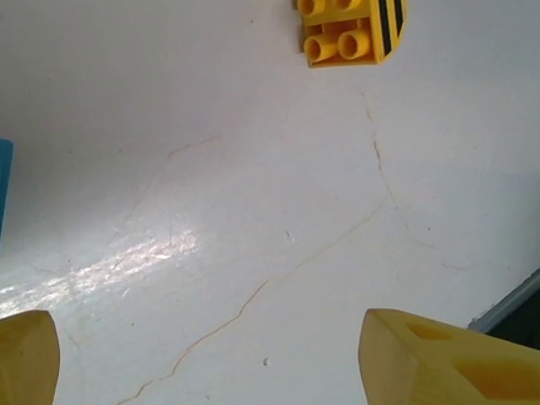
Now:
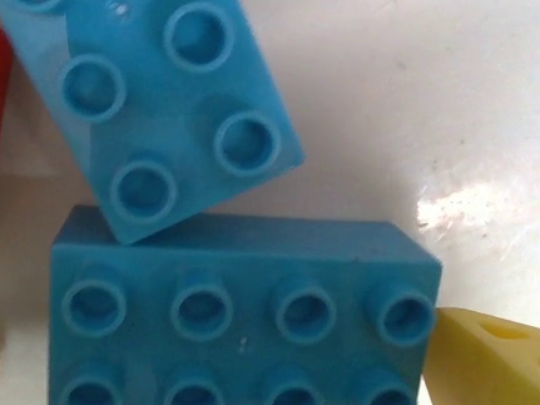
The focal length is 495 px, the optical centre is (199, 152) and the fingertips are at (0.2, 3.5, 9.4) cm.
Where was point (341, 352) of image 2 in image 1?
out of view
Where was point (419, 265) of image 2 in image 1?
out of view
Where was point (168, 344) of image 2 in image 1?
out of view
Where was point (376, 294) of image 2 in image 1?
out of view
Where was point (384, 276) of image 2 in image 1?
out of view
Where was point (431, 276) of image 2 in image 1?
[3, 151]
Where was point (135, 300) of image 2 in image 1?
out of view
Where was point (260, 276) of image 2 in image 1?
out of view
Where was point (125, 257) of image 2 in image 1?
out of view
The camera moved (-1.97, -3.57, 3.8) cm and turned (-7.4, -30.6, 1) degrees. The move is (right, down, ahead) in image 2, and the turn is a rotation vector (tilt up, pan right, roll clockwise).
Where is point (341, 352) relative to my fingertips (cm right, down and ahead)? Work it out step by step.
Same point in image 1: out of view, so can't triangulate
Estimated depth ≈ 8.0 cm
Right of the camera = (x - centre x) · depth / focal length = (341 - 199) · 8.0 / 495 = 2.3 cm
Down from the camera = (y - centre y) · depth / focal length = (352 - 152) · 8.0 / 495 = 3.2 cm
From the fingertips = (right, down, depth) - fingertips = (2.3, 3.2, 8.0) - (0.2, 3.5, 9.4) = (2.1, -0.3, -1.4) cm
Between the fingers? maybe
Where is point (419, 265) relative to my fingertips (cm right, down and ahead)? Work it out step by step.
Same point in image 1: out of view, so can't triangulate
Estimated depth ≈ 7.9 cm
Right of the camera = (x - centre x) · depth / focal length = (419 - 199) · 7.9 / 495 = 3.5 cm
Down from the camera = (y - centre y) · depth / focal length = (265 - 152) · 7.9 / 495 = 1.8 cm
From the fingertips = (right, down, depth) - fingertips = (3.5, 1.8, 7.9) - (0.2, 3.5, 9.4) = (3.3, -1.7, -1.5) cm
Between the fingers? no
